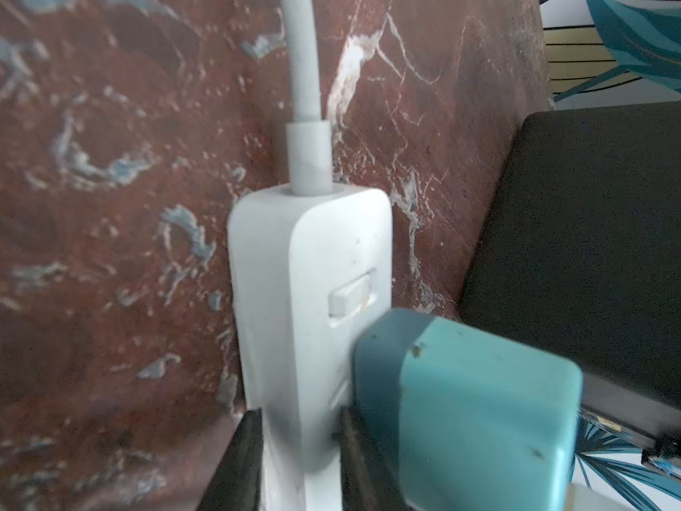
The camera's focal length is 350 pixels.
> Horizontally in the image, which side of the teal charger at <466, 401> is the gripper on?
left
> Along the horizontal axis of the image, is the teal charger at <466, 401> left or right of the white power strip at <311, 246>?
right
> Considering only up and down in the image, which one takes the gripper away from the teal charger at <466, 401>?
down
